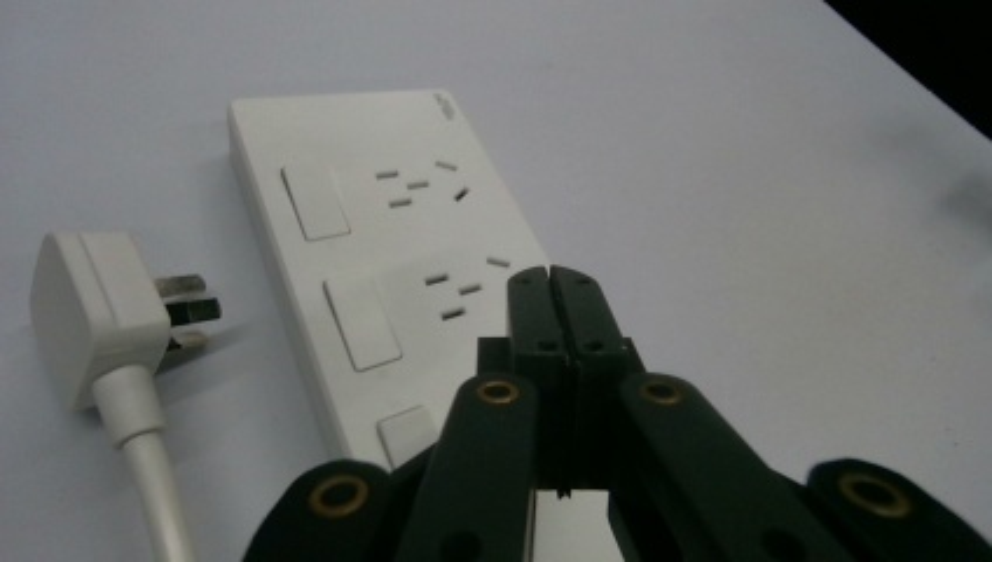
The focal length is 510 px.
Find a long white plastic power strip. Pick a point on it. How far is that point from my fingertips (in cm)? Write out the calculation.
Where the fingertips would meet: at (539, 315), depth ≈ 11.4 cm
Long white plastic power strip: at (398, 237), depth ≈ 16.4 cm
Ahead = object depth - fingertip depth = 16.4 - 11.4 = 5.0 cm
Right of the fingertips ≈ -4.1 cm
Down from the fingertips ≈ -2.2 cm
Straight-line distance = sqrt(ahead^2 + right^2 + down^2) = sqrt(5.0^2 + (-4.1)^2 + (-2.2)^2) = 6.8 cm
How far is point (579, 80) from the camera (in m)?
0.29
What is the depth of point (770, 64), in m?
0.40
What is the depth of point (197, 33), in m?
0.22
